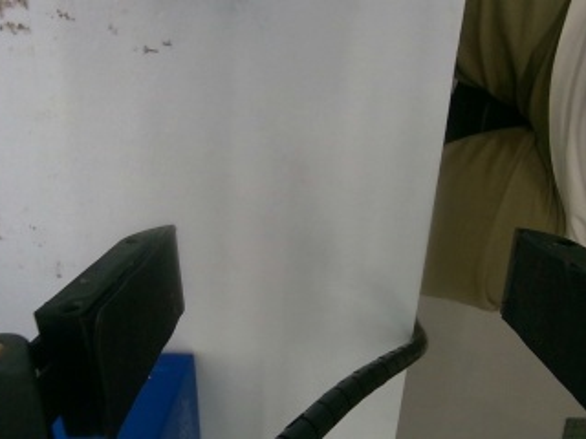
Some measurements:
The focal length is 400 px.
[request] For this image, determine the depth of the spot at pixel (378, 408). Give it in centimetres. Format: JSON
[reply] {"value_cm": 27.5}
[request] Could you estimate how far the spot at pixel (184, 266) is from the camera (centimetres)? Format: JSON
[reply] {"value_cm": 24.4}
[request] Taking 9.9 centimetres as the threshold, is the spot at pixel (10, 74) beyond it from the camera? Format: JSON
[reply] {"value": true}
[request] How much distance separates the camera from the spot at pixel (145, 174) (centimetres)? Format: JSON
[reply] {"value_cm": 22.9}
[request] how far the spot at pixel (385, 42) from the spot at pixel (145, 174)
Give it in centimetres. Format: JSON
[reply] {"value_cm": 15.1}
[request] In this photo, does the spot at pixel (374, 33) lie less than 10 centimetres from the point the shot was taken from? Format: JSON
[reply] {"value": false}
